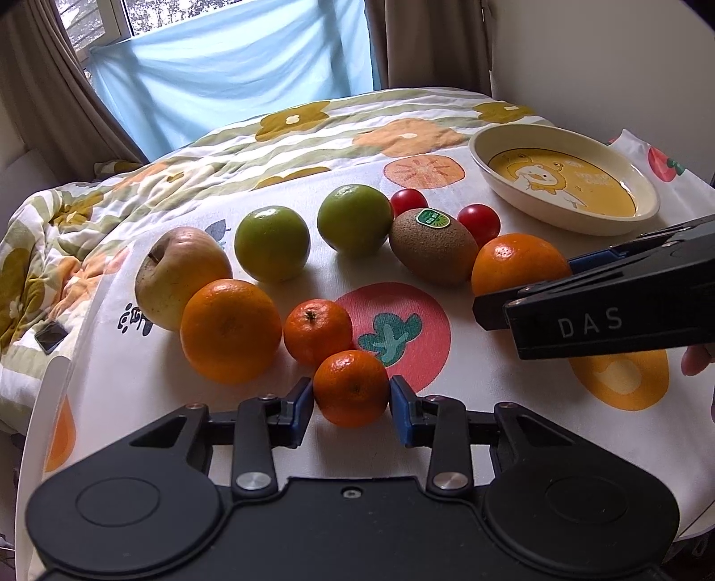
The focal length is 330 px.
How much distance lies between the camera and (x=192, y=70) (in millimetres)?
1110

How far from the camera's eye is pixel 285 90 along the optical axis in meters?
1.304

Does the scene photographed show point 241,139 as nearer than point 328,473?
No

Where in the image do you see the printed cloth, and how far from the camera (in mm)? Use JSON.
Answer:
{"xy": [492, 385], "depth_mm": 167}

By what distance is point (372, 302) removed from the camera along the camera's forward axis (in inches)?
8.55

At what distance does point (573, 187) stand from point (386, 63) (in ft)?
4.482

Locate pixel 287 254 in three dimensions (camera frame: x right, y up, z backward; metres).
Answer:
(-0.044, 0.037, -0.220)

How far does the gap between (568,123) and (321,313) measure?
1241 mm

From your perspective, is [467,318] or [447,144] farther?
[447,144]

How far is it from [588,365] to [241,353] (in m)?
0.198

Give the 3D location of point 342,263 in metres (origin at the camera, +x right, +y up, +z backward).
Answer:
(-0.007, 0.034, -0.247)

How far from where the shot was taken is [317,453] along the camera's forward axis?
0.517 ft

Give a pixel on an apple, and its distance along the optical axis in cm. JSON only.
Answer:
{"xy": [181, 275], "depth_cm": 18.5}

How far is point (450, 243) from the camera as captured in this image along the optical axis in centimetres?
19.5

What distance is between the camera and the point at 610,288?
0.071 m

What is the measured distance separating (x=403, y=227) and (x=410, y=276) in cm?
3.6

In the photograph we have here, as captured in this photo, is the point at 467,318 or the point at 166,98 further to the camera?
the point at 166,98

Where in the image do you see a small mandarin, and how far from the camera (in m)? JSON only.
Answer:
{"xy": [351, 388], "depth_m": 0.138}

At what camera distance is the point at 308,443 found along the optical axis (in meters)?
0.162

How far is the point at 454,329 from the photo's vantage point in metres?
0.194

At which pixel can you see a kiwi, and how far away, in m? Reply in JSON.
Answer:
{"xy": [432, 246], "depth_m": 0.197}

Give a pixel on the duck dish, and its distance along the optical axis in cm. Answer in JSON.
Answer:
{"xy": [563, 179], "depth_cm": 27.6}
